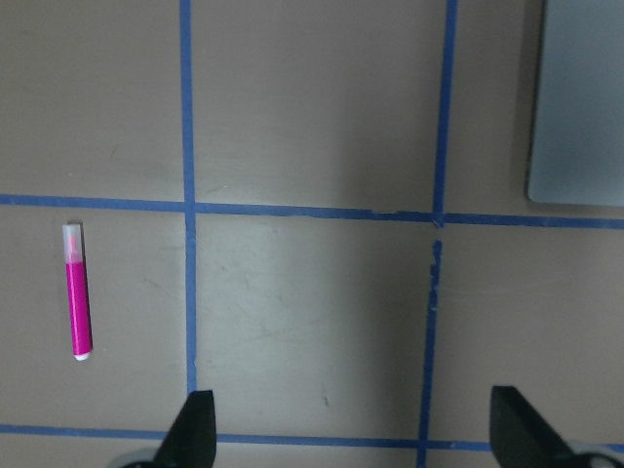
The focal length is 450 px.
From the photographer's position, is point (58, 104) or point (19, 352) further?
point (19, 352)

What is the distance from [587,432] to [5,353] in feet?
2.005

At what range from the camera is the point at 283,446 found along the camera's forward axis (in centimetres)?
47.8

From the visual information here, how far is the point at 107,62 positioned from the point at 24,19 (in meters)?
0.082

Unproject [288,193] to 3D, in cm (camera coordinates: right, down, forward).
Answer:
(-2.5, -4.1, 43.3)

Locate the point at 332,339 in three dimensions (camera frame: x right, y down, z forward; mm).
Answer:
(19, 105, 458)

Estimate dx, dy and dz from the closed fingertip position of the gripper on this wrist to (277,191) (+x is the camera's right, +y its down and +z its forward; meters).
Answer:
(-0.048, -0.100, 0.273)

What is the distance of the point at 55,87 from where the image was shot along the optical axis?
415mm

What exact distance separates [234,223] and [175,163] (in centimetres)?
7.9

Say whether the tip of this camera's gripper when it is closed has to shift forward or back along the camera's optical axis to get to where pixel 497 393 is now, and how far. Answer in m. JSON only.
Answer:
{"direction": "back", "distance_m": 0.019}

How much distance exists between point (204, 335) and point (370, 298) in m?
0.171

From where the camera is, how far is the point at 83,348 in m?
0.448

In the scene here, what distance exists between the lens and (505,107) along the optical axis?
42.2 cm

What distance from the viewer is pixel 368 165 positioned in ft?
1.408

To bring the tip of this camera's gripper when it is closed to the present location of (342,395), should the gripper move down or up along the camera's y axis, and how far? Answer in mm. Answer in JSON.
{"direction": "down", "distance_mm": 108}

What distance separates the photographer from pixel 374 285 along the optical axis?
0.449 metres

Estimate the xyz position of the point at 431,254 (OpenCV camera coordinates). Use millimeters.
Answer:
(115, 19, 444)

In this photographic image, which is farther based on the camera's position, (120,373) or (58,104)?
(120,373)

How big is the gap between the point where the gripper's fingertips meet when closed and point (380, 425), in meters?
0.349

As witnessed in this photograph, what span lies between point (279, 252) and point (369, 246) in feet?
0.289

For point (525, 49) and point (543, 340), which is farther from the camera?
point (543, 340)

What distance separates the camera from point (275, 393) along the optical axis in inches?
18.41

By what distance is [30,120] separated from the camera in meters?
0.420

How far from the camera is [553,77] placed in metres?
0.408

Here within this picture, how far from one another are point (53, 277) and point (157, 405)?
166 mm
